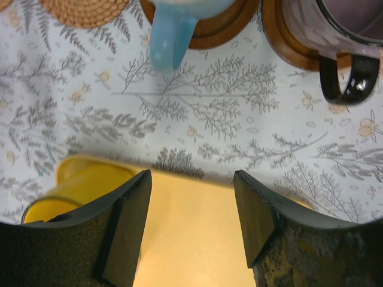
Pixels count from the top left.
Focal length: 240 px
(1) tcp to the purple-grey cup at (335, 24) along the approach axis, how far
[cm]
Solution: The purple-grey cup at (335, 24): 4.2 cm.
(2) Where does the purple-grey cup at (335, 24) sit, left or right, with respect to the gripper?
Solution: It's right for the purple-grey cup at (335, 24).
